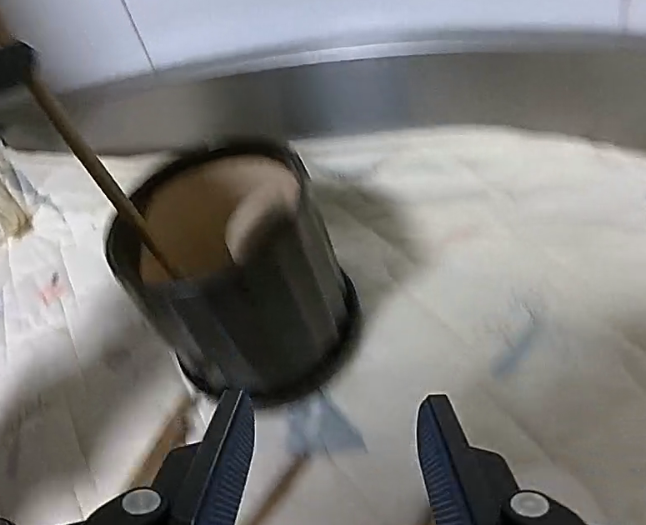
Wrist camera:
Please tell me the depth of the point at x=66, y=50 as seen from the camera.
Answer: 35.1 cm
Quick one: depth of the cream quilted cloth at x=619, y=293?
Answer: 25.7 cm
Is the point at x=488, y=419 nearer than 56 cm to the camera or not?
Answer: yep
How much distance separates the camera from the black cylindrical utensil holder at x=238, y=293?
Answer: 20.2 cm
how far away is the point at x=587, y=372 from the camera in this shot
Answer: 23.6 cm
So is the point at x=122, y=92 further from the camera than 16 cm, would you say?
Answer: yep
